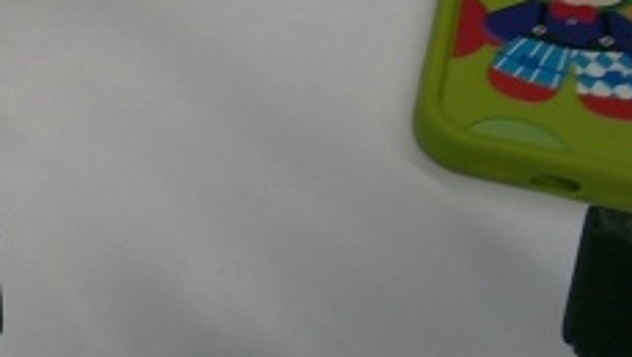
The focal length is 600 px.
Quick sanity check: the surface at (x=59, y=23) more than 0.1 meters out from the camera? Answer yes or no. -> Yes.
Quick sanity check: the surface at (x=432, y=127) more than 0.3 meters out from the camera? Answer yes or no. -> No.
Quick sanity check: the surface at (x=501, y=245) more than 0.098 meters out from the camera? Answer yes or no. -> Yes.
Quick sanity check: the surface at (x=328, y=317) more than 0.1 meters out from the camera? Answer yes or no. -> Yes.
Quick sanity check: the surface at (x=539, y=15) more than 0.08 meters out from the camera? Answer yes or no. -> Yes.
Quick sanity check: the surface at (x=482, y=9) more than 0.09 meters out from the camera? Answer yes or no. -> Yes.
